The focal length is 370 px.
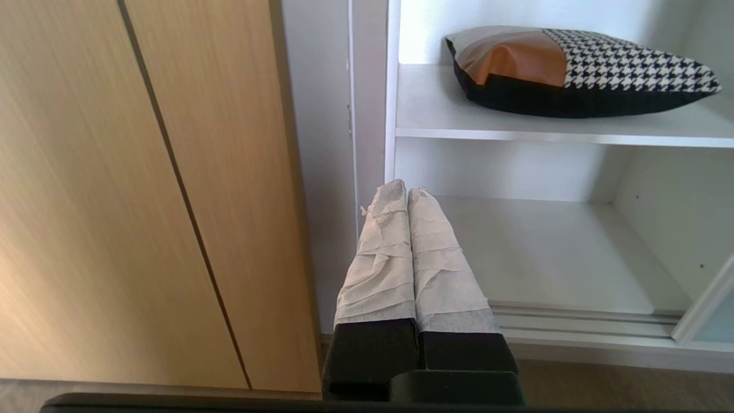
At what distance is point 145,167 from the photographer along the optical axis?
0.459 metres

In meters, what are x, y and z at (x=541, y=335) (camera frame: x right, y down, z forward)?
(0.418, 0.296, 0.883)

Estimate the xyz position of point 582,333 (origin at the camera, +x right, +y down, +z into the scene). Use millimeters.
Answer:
(516, 289, 878)

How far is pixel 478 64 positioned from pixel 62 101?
0.620m

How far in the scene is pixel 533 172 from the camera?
1221 millimetres

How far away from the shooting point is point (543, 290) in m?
0.980

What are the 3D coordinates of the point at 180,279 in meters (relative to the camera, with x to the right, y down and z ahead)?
(-0.284, 0.102, 0.568)

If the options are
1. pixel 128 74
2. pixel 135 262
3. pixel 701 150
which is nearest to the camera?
pixel 128 74

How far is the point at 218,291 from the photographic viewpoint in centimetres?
58.1

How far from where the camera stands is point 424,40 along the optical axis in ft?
3.370

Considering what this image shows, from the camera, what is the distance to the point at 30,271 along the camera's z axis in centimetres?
57.9

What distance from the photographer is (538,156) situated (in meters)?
1.183

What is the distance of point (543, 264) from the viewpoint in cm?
105.2

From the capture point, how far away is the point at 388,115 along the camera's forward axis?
25.44 inches

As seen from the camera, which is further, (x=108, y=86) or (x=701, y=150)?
(x=701, y=150)

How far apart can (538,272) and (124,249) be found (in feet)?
3.182

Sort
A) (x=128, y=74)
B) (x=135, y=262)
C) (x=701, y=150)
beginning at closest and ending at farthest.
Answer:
(x=128, y=74)
(x=135, y=262)
(x=701, y=150)

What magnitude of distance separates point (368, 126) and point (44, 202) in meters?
0.465

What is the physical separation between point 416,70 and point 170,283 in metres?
0.788

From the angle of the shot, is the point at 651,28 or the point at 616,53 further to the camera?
the point at 651,28

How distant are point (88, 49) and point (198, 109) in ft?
0.393

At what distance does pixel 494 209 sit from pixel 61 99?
1.147m

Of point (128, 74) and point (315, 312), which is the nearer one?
point (128, 74)
